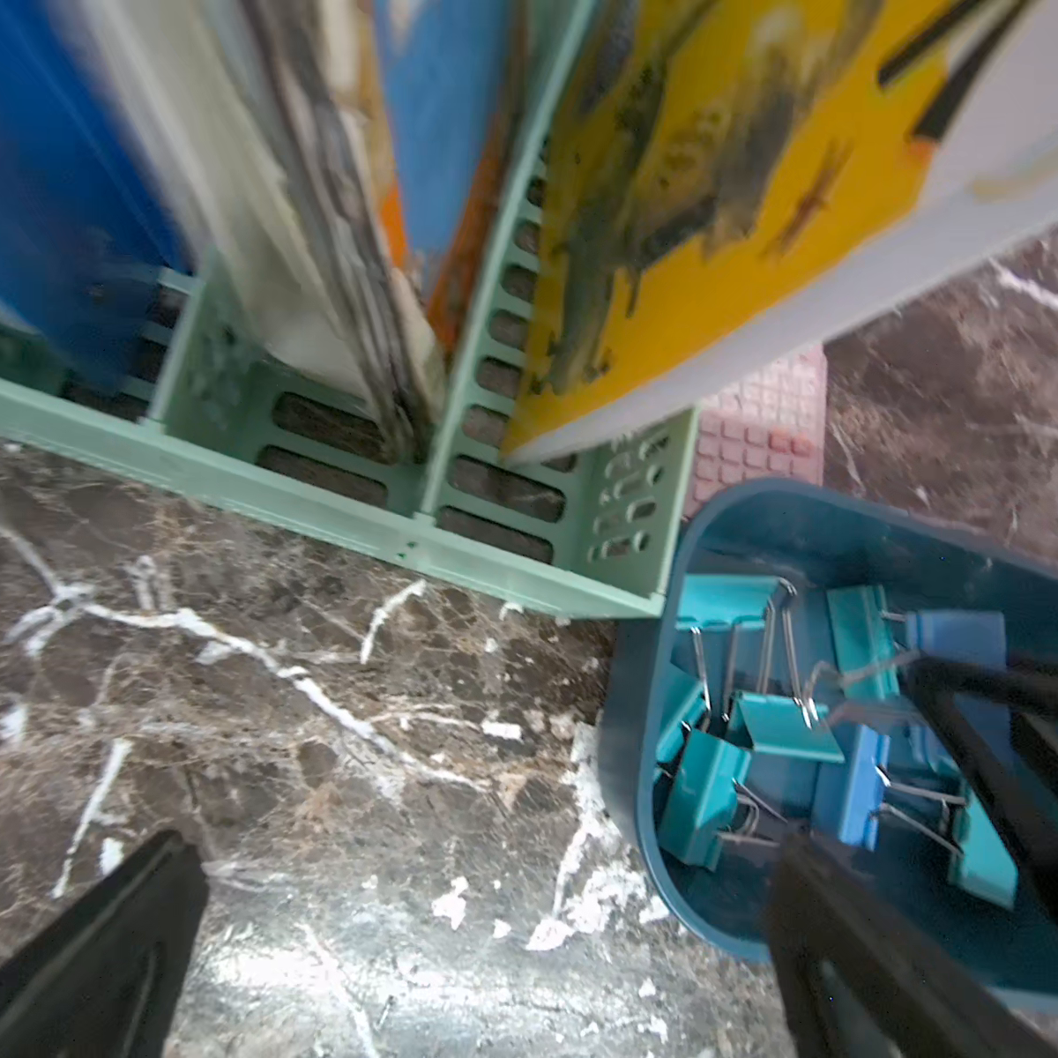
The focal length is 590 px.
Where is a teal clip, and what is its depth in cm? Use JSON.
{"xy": [701, 809], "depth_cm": 25.9}
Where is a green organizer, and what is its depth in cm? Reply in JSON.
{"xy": [406, 526], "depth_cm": 17.9}
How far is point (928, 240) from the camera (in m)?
0.103
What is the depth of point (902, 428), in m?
0.334
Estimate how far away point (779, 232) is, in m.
0.135
